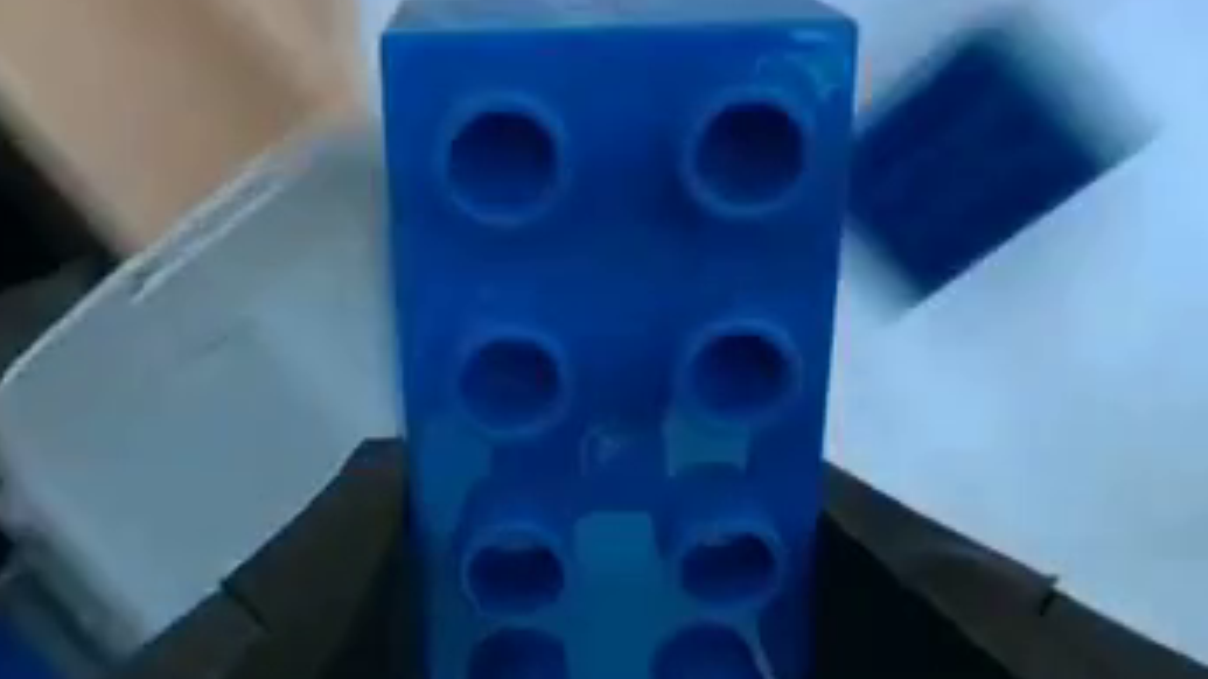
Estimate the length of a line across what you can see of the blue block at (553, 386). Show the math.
Actual size ≈ 3.1 cm
Edges: (404, 391), (827, 377)
Apparent size = √((827 - 404)² + (391 - 377)²) = 423 px
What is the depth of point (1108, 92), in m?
0.204
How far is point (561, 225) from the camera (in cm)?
7.9
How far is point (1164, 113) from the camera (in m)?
0.203
